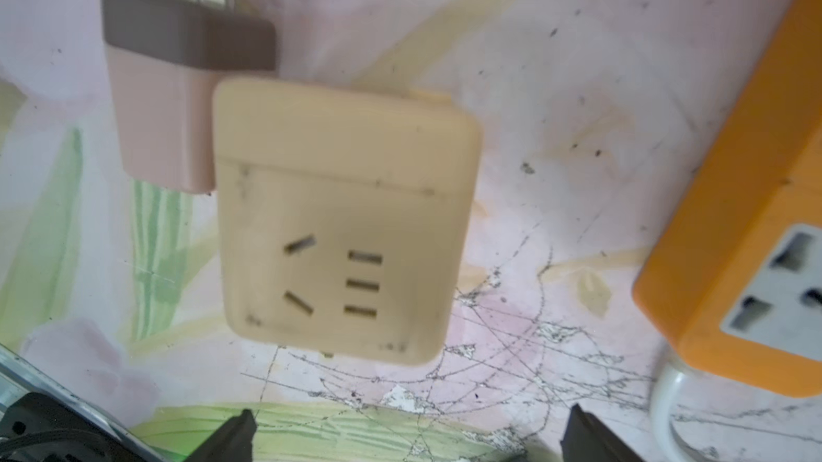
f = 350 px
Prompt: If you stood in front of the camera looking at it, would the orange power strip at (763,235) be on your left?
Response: yes

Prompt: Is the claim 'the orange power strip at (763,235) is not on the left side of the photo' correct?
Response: yes

